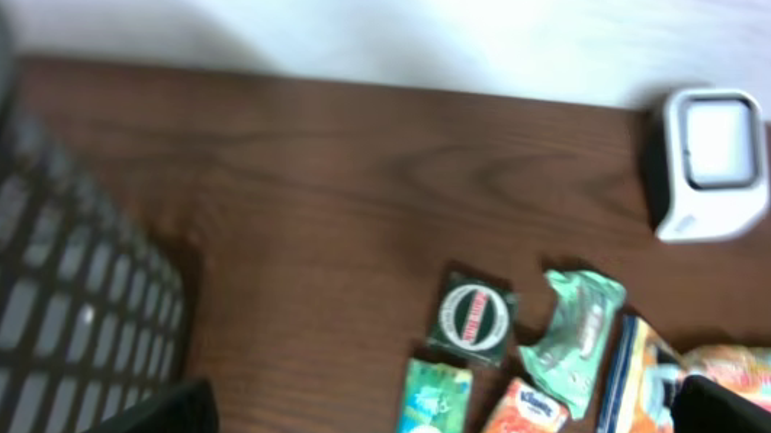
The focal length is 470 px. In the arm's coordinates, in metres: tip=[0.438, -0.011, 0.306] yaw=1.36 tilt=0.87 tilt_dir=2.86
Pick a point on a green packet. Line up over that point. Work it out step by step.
Green packet: pixel (564, 358)
Going straight down, the gripper lands at: (406, 431)
Error right in the image ≈ 0.120 m
Error up in the image ≈ 0.053 m
Image right, in the arm's axes = (cos(yaw), sin(yaw)) = (cos(1.36), sin(1.36)) = (0.209, 0.978)
Image up, in the arm's axes = (-sin(yaw), cos(yaw)) = (-0.978, 0.209)
Move = error right · image right + error up · image up = 0.120 · (0.209, 0.978) + 0.053 · (-0.978, 0.209) = (-0.027, 0.128) m
Target = tip + move = (0.438, -0.011) + (-0.027, 0.128) = (0.411, 0.117) m
Distance to move = √((-0.027)² + 0.128²) = 0.131 m
Lined up before the move (within 0.02 m)? 0.131 ≥ 0.02, so no
